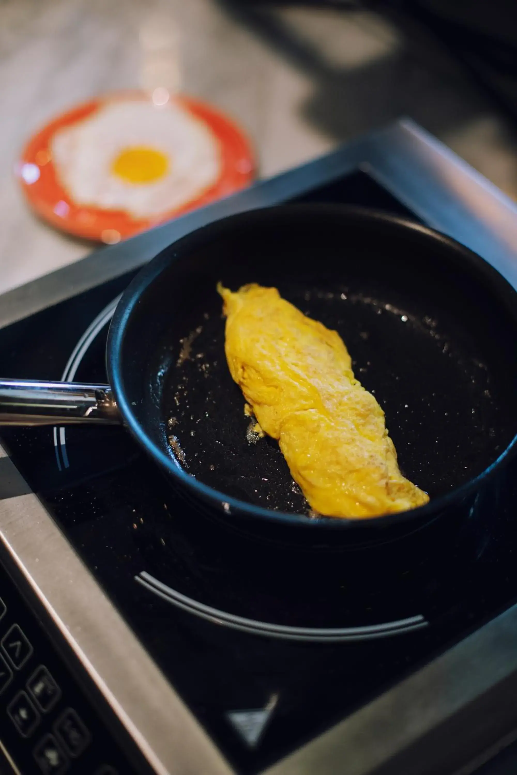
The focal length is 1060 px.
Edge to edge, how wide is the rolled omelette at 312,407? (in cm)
5.6

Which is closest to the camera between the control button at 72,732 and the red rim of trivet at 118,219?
control button

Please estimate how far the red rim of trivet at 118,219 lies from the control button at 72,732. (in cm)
37.8

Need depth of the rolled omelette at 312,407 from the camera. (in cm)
58.2

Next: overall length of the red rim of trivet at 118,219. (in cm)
16.6

